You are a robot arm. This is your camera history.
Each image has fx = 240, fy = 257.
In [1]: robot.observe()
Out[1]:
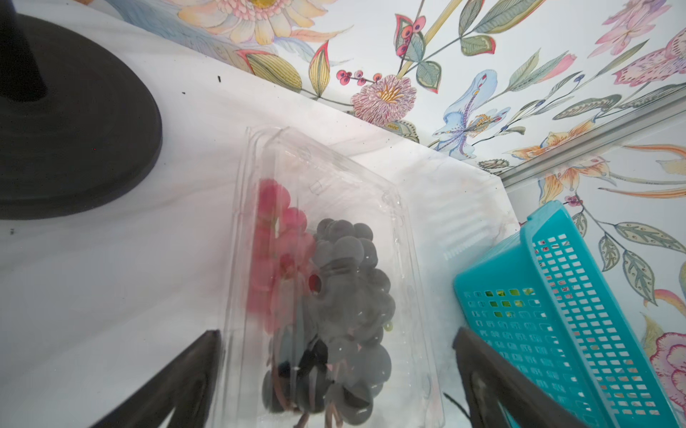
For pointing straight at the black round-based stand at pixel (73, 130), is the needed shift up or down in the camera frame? up
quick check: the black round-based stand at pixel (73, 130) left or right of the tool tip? left
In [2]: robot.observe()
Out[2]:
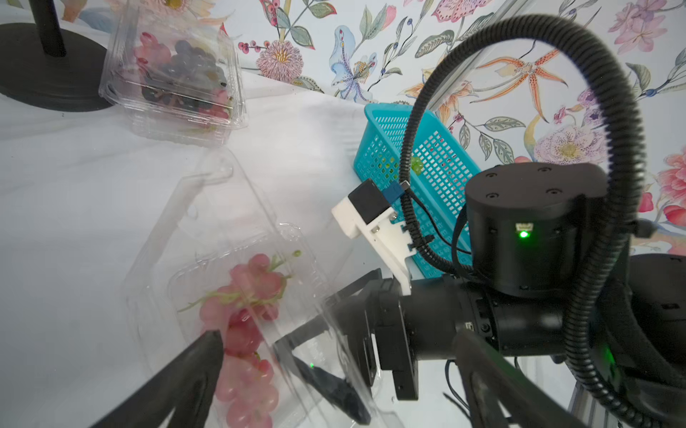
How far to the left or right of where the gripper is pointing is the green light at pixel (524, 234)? right by 9.4 centimeters
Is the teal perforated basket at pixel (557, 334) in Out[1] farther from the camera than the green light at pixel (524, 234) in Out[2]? yes
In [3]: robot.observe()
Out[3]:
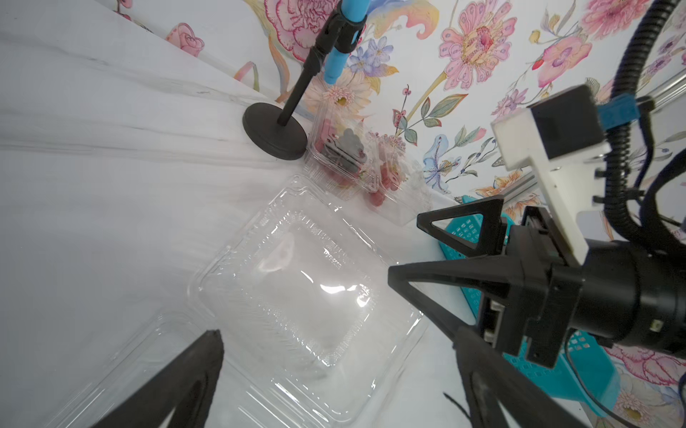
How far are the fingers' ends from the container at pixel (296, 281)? 19.2 centimeters
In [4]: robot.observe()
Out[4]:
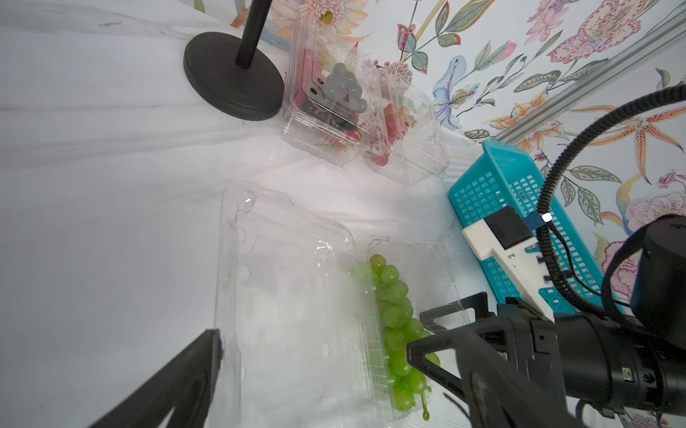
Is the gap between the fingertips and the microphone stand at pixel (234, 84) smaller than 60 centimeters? yes
